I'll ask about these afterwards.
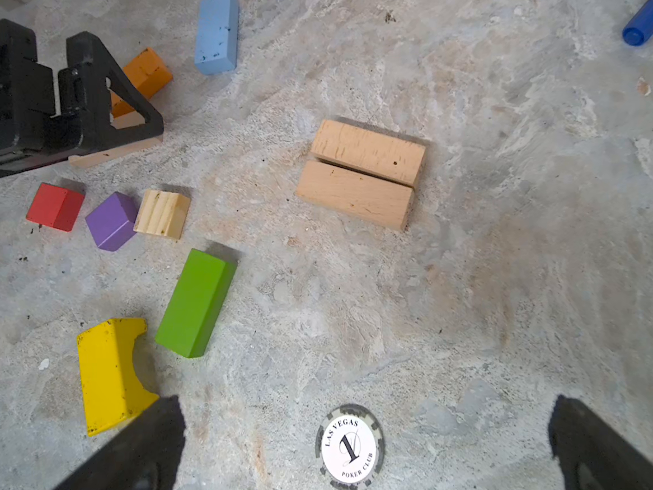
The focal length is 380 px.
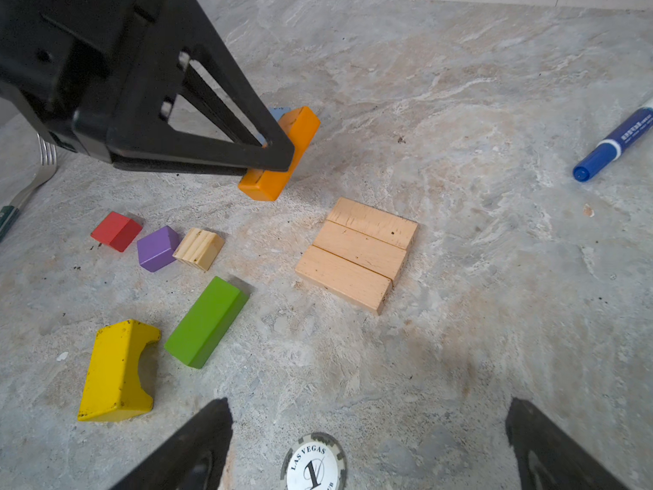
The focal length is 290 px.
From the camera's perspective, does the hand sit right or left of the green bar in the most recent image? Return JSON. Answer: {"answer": "right"}
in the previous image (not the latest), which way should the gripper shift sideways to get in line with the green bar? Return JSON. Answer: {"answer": "left"}
